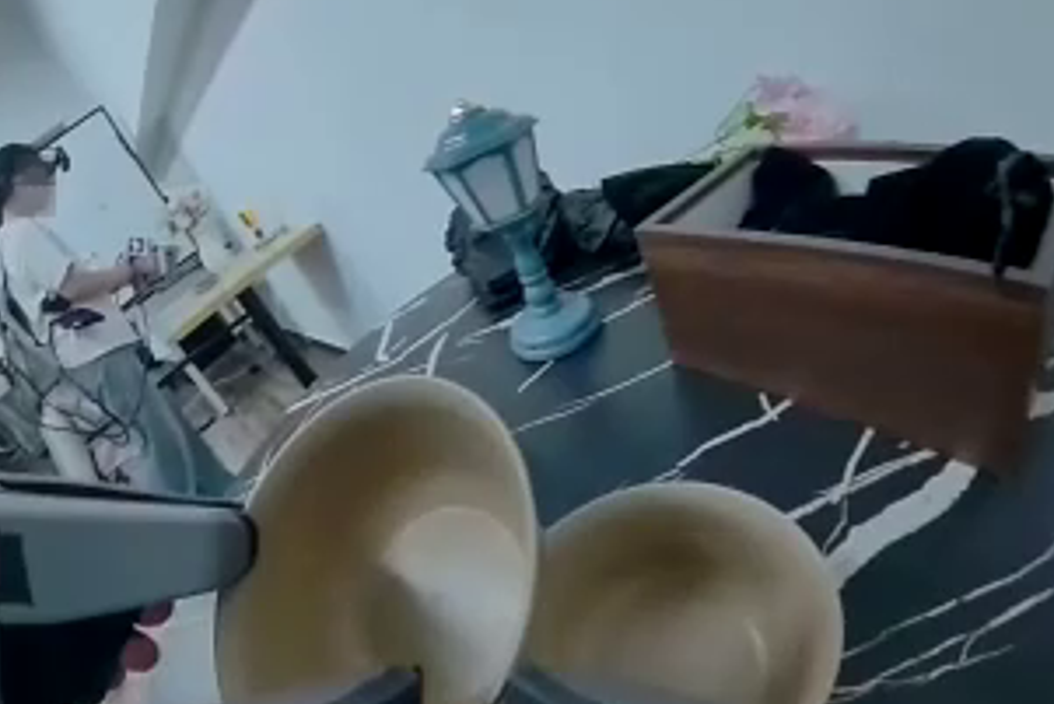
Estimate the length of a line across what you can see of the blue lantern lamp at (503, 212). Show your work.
Actual size ≈ 18.8 cm
Opposite edges: (468, 106), (551, 359)
Size in pixels = sqrt((551 - 468)^2 + (359 - 106)^2) = 266 px
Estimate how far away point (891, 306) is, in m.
0.176
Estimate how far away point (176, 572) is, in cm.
13.4
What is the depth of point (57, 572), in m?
0.115
